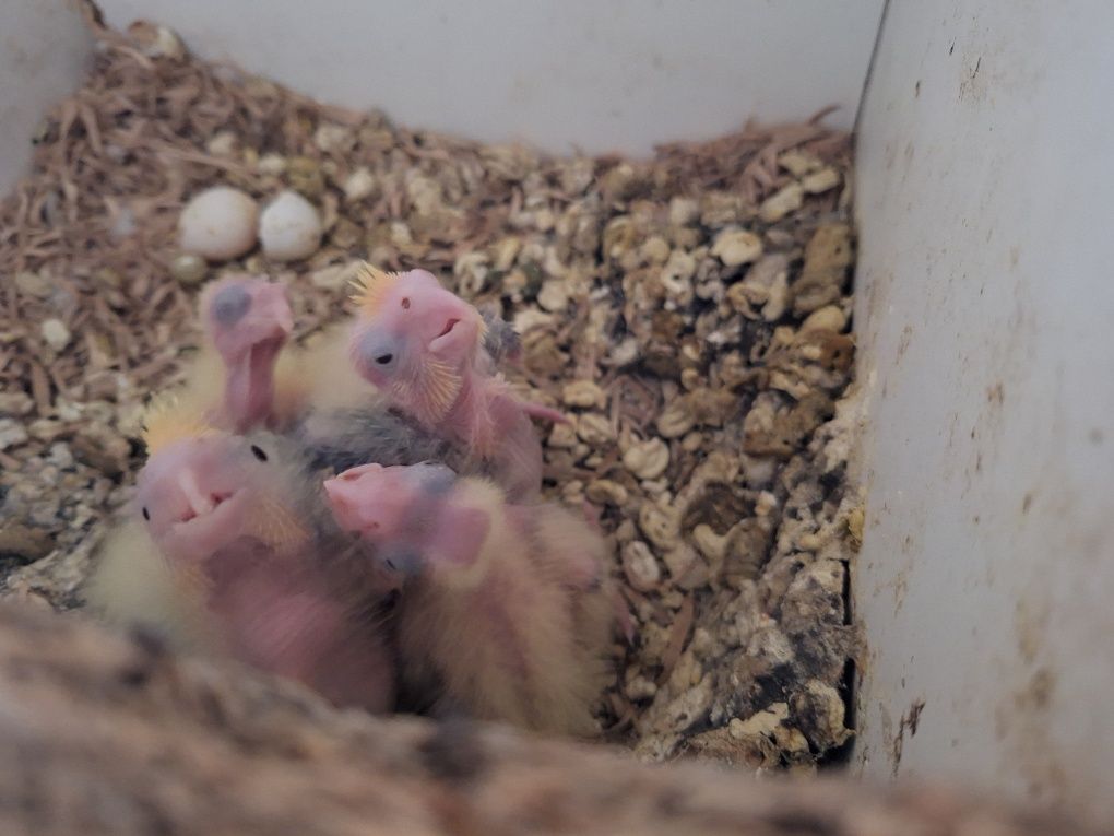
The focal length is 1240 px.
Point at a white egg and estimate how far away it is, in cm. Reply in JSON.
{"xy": [218, 224], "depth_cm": 38.0}
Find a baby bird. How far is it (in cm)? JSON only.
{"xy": [246, 562], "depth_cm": 27.5}
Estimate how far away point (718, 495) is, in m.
0.332
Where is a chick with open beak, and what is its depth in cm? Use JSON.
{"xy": [445, 373], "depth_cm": 29.6}
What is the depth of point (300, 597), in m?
0.279
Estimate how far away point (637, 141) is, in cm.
39.4
